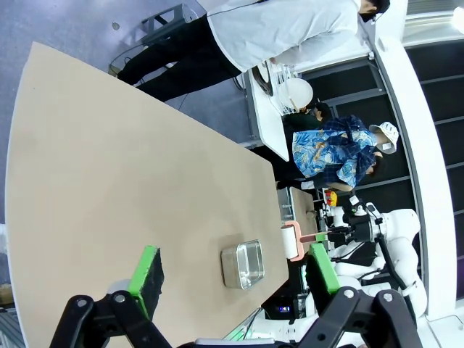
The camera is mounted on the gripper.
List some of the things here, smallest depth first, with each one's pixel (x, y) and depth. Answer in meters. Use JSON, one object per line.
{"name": "clear rectangular container", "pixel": [243, 267], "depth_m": 0.784}
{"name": "gray stool", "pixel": [183, 14], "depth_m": 1.605}
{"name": "white bucket hat", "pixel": [391, 132], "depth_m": 1.687}

